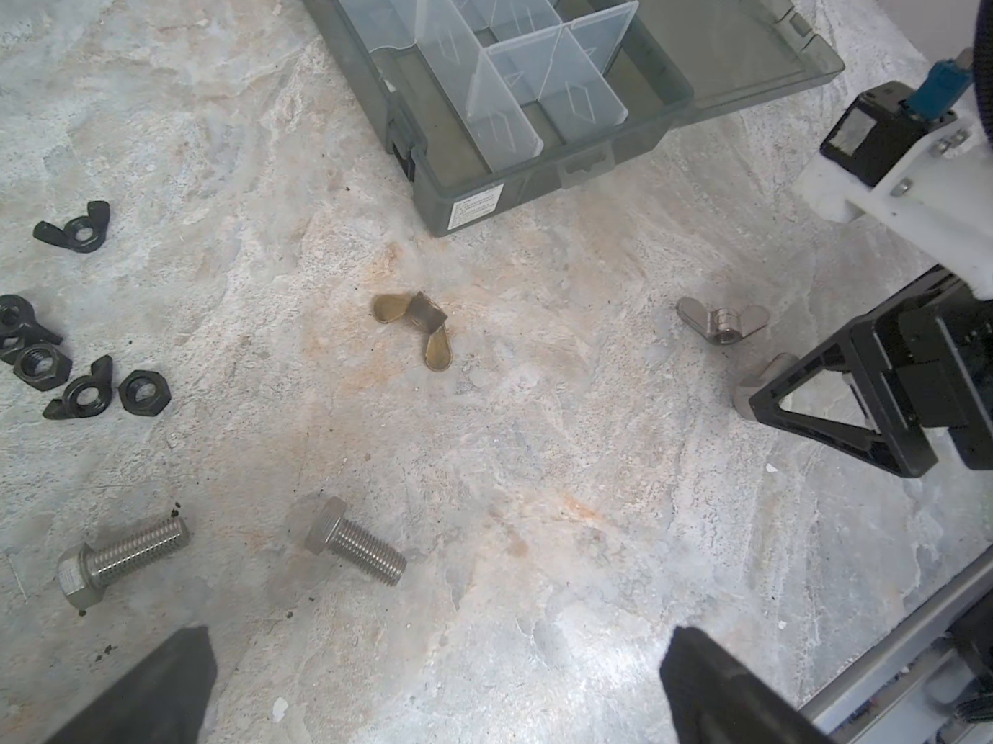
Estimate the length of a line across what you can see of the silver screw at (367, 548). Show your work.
True size ≈ 4.9 cm
Edge pixels: (316, 519), (403, 569)
Apparent size = √((403 - 316)² + (569 - 519)²) = 100 px
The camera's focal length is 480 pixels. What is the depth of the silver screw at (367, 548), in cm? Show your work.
Distance = focal length · true size / apparent size = 480 · 4.9 / 100 = 23.5 cm
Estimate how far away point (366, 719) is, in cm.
22.9
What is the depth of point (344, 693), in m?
0.23
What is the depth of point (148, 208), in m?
0.29
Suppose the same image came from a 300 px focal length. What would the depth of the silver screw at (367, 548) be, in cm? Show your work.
Distance = focal length · true size / apparent size = 300 · 4.9 / 100 = 14.7 cm
